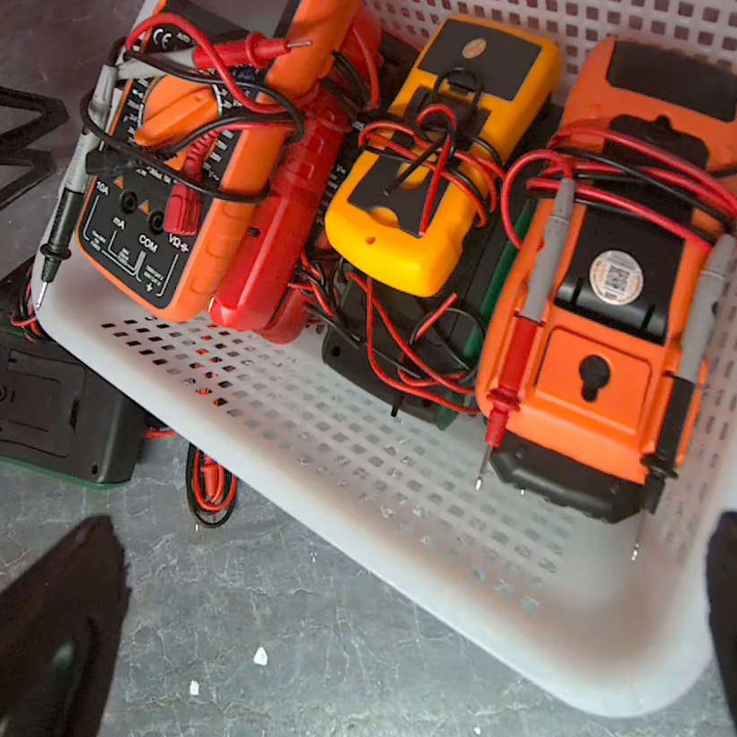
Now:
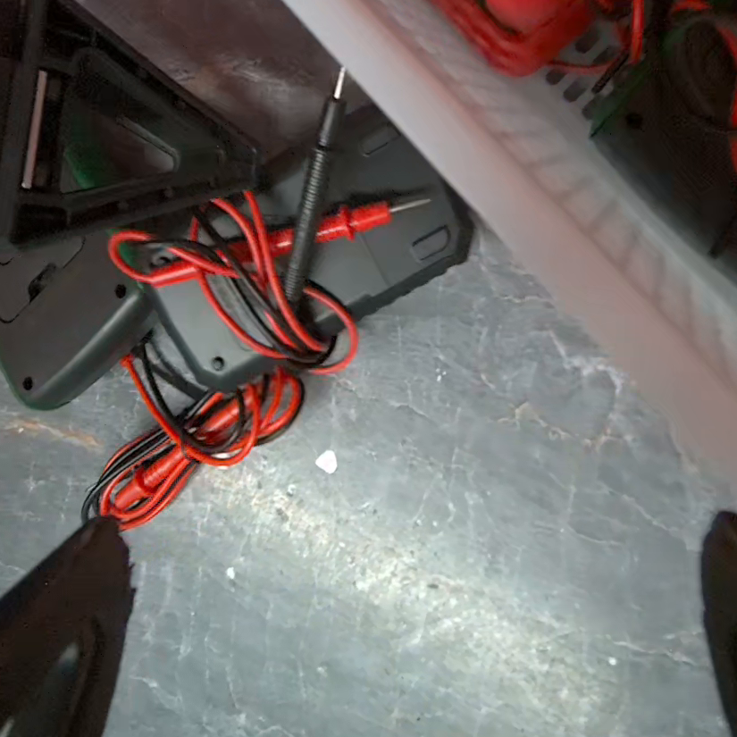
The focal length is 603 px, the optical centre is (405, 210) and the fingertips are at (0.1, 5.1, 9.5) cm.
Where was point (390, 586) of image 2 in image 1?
out of view
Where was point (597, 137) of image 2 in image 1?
[327, 363]
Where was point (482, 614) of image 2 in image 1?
[387, 733]
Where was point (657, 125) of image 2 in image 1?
[346, 350]
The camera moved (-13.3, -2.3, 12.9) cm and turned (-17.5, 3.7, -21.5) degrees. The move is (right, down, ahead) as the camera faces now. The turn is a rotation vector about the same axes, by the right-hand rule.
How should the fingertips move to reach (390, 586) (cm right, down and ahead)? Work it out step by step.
Match in image 1: out of view, so can't triangulate
Depth by eye ≈ 24.2 cm
Right of the camera ≈ -0.6 cm
Down from the camera ≈ 14.1 cm
Offset = (right, down, depth) − fingertips = (-0.6, 14.1, 24.2) − (0.1, 5.1, 9.5) = (-0.7, 9.0, 14.7) cm
If I closed now, would that point be between the fingertips? no
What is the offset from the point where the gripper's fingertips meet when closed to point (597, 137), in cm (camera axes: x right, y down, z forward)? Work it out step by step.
Match in image 1: (327, 363)
Lens distortion: small
With the camera's turn undone = (327, 363) rotated by (17.5, -3.7, 21.5) degrees = (273, 135)
Disparity in x = 273 − 597 = -324 px
Pixels from centre = 273 − 405 = -132 px
Depth = (focal length × move right − pixels from centre × move ahead) ÷ disparity = (603 × (-13.3) − (-132) × 12.9) ÷ (-324) = (-8019.9 − (-1702.8)) ÷ (-324) = -6317.1 ÷ (-324) = 19.5 cm
Right of the camera ≈ 6.2 cm
Down from the camera ≈ -2.2 cm
Offset = (right, down, depth) − fingertips = (6.2, -2.2, 19.5) − (0.1, 5.1, 9.5) = (6.1, -7.3, 10.0) cm
If I closed now, would that point be between the fingertips? no
